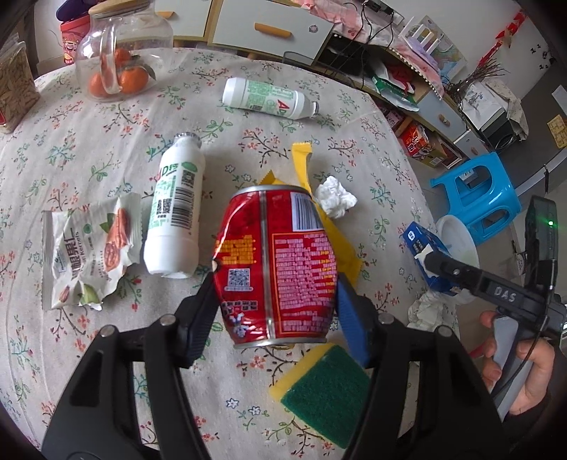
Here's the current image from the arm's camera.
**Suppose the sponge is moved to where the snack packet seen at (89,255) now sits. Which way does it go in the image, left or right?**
left

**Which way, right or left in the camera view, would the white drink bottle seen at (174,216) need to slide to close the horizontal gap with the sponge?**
right

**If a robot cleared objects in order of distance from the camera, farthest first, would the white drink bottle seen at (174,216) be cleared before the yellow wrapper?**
no

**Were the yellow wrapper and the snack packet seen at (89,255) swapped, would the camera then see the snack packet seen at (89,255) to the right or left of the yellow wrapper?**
right

